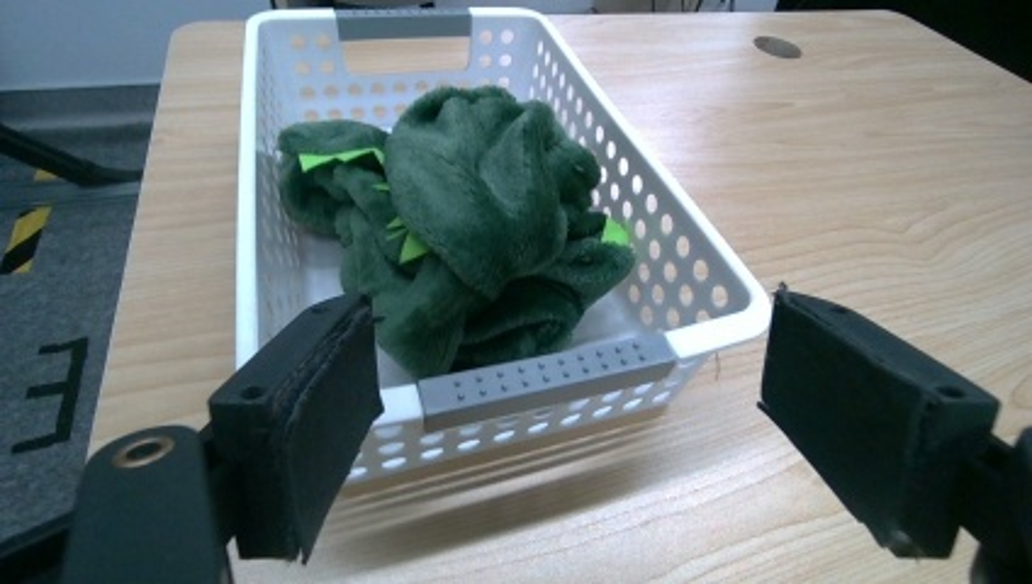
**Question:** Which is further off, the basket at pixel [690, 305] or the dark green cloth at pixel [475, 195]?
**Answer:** Looks like the basket.

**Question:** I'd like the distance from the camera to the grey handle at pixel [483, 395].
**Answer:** That's 0.149 m.

